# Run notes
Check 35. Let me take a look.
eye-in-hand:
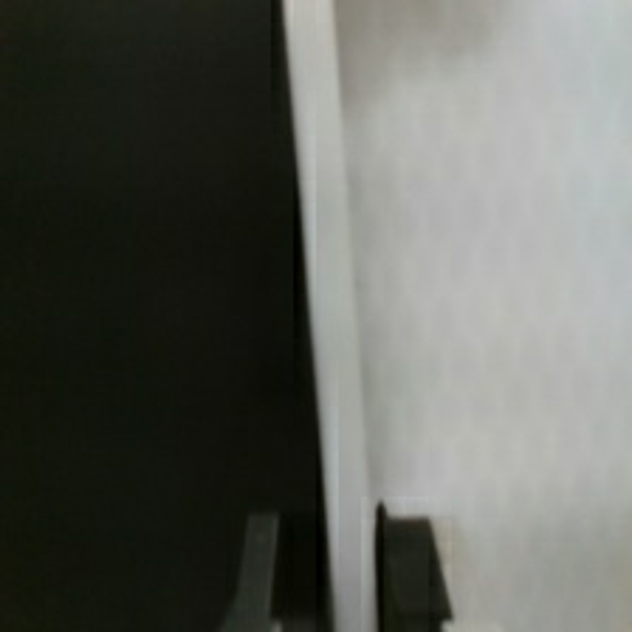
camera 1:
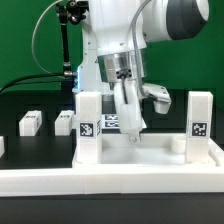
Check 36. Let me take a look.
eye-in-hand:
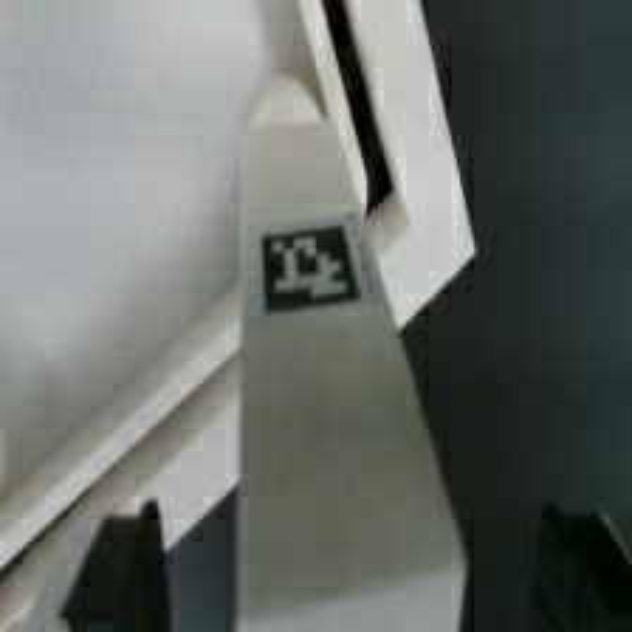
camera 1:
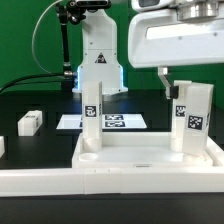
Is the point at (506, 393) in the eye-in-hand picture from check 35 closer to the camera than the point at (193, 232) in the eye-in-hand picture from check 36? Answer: yes
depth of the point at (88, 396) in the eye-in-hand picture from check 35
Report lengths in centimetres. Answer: about 9.7 centimetres
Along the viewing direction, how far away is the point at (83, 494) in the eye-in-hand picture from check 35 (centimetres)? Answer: about 9.9 centimetres
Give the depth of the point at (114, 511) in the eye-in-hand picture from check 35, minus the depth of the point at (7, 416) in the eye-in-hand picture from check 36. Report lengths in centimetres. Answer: -10.1 centimetres
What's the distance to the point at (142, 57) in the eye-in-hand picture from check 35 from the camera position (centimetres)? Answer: about 9.0 centimetres
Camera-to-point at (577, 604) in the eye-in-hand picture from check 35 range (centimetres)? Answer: about 9.8 centimetres
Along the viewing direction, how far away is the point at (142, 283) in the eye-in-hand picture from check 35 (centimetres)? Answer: about 9.5 centimetres
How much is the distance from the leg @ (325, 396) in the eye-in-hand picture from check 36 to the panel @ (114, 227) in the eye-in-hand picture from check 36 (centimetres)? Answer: about 14.4 centimetres
